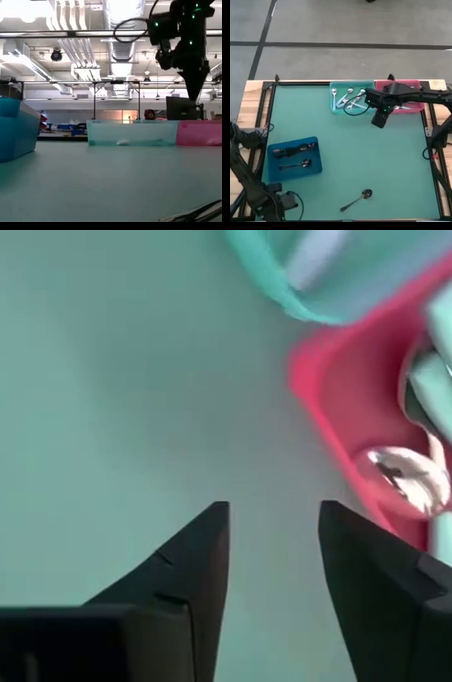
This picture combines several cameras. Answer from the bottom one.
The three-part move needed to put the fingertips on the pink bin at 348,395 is 1.7 inches right, 0.4 inches up and 4.9 inches forward.
